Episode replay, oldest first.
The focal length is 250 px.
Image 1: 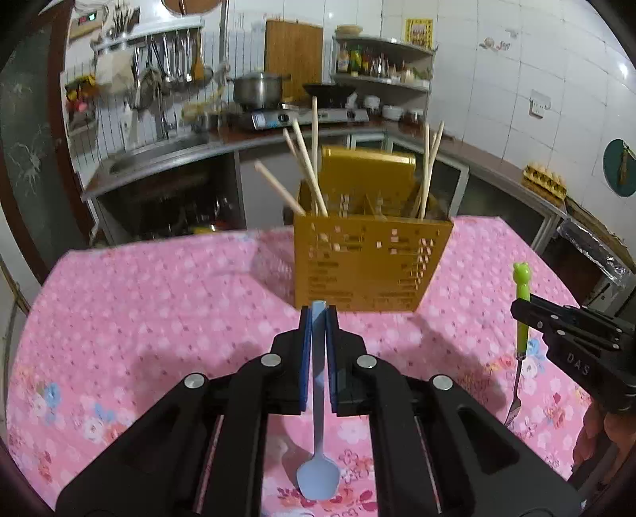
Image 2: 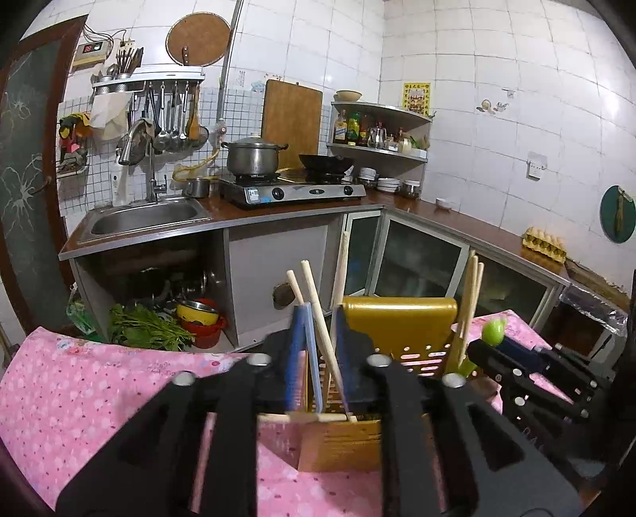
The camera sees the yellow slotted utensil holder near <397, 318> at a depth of 180 mm.
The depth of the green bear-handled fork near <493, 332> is 140 mm.
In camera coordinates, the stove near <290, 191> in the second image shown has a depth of 1012 mm.
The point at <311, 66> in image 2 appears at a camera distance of 1303 mm.
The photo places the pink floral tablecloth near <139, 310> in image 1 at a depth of 251 mm.
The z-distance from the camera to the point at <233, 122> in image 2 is 1175 mm.
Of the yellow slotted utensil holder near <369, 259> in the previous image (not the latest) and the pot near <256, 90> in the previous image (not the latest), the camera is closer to the yellow slotted utensil holder.
